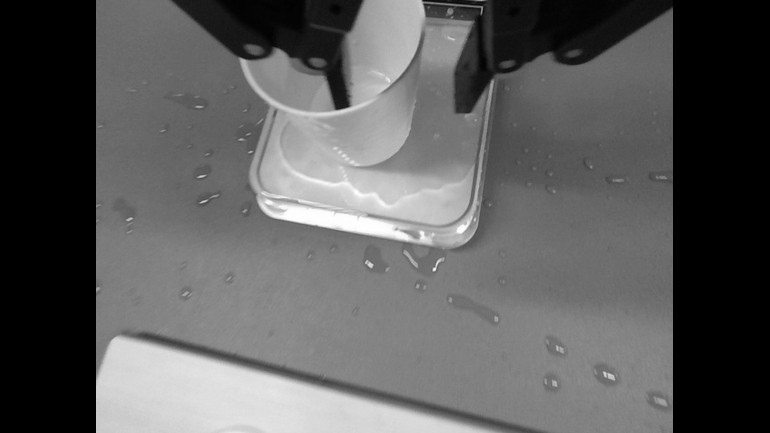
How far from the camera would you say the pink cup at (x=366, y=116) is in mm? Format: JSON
{"result_mm": 141}
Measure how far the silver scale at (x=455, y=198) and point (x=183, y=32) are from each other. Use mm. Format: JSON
{"result_mm": 283}
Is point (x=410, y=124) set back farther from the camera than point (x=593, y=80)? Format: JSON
{"result": false}
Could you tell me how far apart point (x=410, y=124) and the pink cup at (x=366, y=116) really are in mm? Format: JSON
{"result_mm": 71}
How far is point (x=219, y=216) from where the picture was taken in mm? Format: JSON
{"result_mm": 257}
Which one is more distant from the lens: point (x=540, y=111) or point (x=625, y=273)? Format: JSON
{"result": "point (x=540, y=111)"}
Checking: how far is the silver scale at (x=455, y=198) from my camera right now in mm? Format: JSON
{"result_mm": 202}
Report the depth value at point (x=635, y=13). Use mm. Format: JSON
{"result_mm": 90}
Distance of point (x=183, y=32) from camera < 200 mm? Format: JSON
{"result": false}
